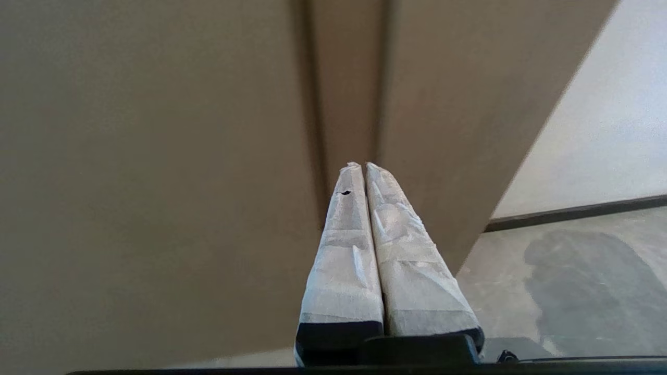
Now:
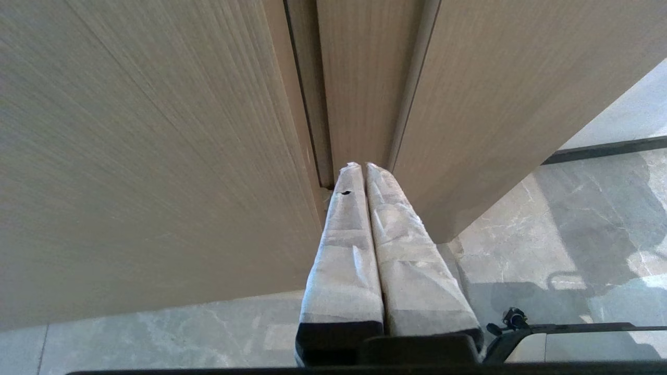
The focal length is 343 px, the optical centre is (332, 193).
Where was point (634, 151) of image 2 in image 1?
[602, 214]
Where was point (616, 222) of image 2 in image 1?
[596, 278]
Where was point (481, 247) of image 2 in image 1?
[472, 302]
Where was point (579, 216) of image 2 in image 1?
[561, 273]
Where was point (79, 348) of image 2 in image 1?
out of view
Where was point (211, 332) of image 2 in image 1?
out of view
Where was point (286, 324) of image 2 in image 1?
out of view
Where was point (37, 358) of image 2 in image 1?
out of view
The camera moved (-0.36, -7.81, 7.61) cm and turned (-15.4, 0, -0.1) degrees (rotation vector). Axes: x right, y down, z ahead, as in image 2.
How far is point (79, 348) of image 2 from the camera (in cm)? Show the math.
Same point in image 1: out of view, so can't triangulate
Depth by eye: about 68.2 cm
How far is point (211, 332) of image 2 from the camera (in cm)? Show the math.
Same point in image 1: out of view, so can't triangulate
Depth by eye: about 67.8 cm
